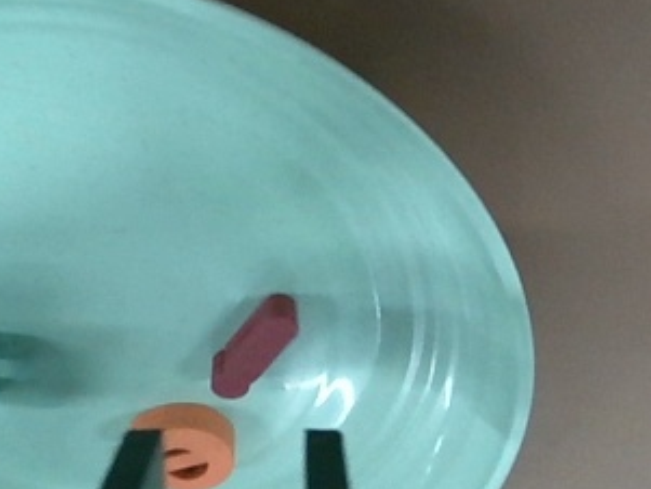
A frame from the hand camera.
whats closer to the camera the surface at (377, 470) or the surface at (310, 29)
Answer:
surface at (310, 29)
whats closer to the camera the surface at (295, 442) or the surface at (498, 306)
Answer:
surface at (498, 306)
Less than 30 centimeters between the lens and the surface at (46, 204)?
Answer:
yes
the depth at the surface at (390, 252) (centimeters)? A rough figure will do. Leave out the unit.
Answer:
18
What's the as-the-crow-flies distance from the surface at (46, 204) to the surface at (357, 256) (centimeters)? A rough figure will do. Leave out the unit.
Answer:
7
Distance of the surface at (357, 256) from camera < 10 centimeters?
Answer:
no
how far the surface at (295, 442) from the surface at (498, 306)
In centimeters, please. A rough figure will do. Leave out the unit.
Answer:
7
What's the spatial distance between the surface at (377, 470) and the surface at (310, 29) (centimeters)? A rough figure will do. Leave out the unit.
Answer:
11
